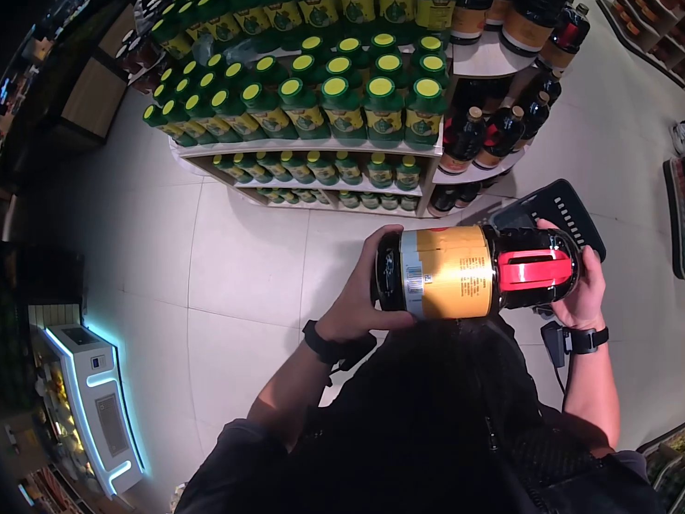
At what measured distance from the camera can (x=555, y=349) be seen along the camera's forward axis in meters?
0.323

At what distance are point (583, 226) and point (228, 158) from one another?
139.7 centimetres

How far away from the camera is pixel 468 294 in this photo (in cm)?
28.1

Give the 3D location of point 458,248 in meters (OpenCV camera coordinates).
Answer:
(0.122, -0.010, 0.287)

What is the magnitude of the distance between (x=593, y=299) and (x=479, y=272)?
17.5cm

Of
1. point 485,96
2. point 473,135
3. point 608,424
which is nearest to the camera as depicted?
point 608,424

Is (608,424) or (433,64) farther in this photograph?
(433,64)

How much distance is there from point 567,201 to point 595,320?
0.902 metres

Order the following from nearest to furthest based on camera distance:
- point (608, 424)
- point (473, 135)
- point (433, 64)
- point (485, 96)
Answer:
1. point (608, 424)
2. point (433, 64)
3. point (473, 135)
4. point (485, 96)

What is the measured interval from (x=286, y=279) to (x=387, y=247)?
1.277m

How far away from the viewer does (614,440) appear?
0.205 m

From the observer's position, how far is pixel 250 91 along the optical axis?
20.01 inches

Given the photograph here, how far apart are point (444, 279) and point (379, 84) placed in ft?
1.230

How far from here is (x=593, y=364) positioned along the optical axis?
260mm

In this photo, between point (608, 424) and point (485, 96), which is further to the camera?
point (485, 96)

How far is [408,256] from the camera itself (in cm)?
30.2

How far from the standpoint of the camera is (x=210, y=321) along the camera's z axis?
1612 millimetres

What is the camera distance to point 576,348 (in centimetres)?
29.2

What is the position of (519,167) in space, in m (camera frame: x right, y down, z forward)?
(0.965, -0.518, 1.331)

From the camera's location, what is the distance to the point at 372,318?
1.071 ft

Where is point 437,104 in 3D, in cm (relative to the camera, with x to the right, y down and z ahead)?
(16.6, -28.8, 46.1)

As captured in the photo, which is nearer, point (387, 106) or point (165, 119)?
point (387, 106)

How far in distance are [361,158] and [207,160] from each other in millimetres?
573
